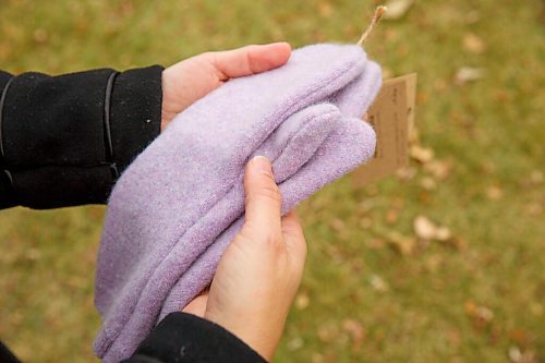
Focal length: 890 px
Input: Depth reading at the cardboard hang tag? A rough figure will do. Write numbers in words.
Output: sixty-five centimetres
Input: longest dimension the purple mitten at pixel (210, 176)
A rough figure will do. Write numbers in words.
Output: twenty-six centimetres
